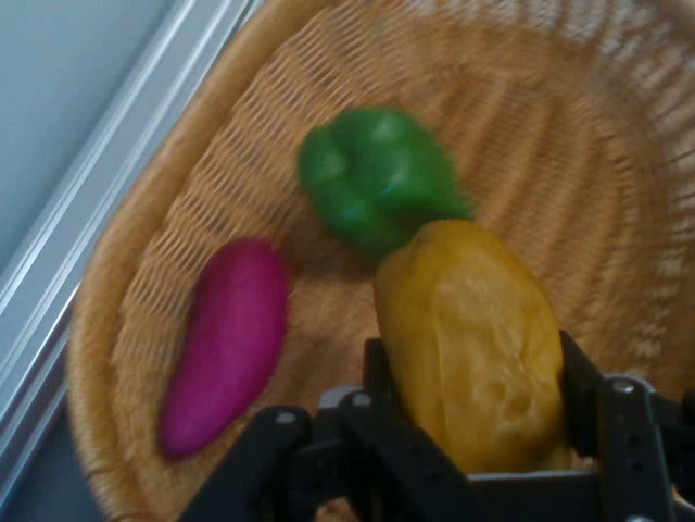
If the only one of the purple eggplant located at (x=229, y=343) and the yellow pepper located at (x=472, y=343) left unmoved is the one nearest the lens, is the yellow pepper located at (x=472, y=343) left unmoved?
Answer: yes
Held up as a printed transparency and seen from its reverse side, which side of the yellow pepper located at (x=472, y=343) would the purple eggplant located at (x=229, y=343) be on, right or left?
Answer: right
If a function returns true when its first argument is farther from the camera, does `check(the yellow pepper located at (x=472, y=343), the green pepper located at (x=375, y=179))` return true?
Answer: no
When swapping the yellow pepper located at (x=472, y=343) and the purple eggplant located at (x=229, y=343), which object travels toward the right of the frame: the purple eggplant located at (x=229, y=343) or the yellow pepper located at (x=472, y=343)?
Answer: the purple eggplant
